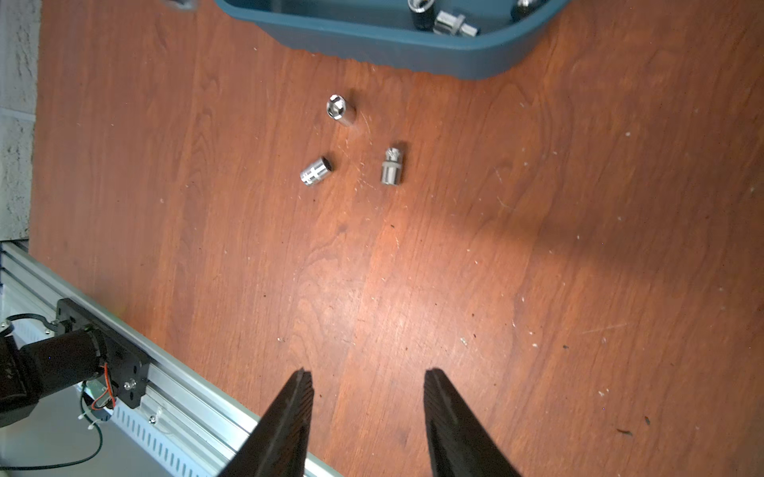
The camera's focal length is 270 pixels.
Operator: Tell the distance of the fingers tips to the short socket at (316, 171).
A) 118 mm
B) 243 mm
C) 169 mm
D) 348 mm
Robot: C
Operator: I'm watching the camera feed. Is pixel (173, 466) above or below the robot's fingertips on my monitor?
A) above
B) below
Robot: B
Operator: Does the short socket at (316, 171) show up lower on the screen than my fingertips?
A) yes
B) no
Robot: B
